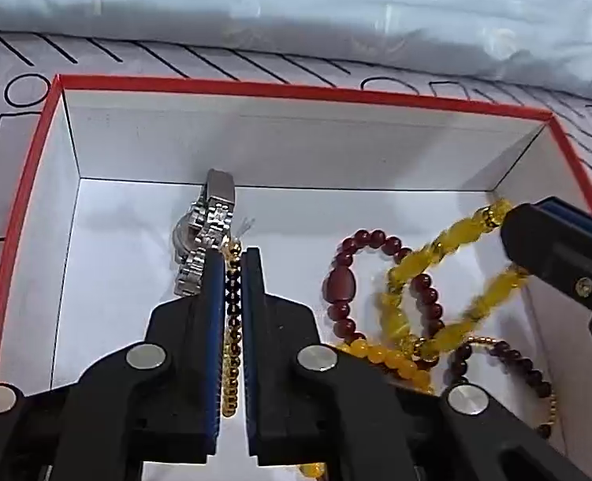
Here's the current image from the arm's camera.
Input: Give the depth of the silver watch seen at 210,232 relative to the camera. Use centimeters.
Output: 19.5 cm.
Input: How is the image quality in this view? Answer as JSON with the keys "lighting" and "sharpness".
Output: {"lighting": "adequate indoor light", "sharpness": "somewhat soft, with some blur on the yellow beads"}
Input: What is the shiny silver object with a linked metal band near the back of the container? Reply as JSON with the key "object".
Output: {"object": "wristwatch"}
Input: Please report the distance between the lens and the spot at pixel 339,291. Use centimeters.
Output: 20.7 cm.
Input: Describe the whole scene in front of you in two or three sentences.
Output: An open box with a white interior and a red rim holds a silver watch and several beaded strands in dark red, yellow, orange and dark brown. Black gripper jaws reach in from the bottom of the view around a strand of dark and gold beads, and another dark gripper-like part at the right is at a yellow beaded loop. The box rests on a pale patterned cloth, with light bluish material behind it.
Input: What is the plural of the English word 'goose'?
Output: The plural of 'goose' is 'geese'.
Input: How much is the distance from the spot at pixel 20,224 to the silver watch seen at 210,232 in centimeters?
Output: 8.1 cm.
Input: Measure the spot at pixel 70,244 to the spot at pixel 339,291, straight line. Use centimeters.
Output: 11.5 cm.
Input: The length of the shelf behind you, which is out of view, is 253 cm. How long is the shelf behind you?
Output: The shelf behind me is 253 cm long.
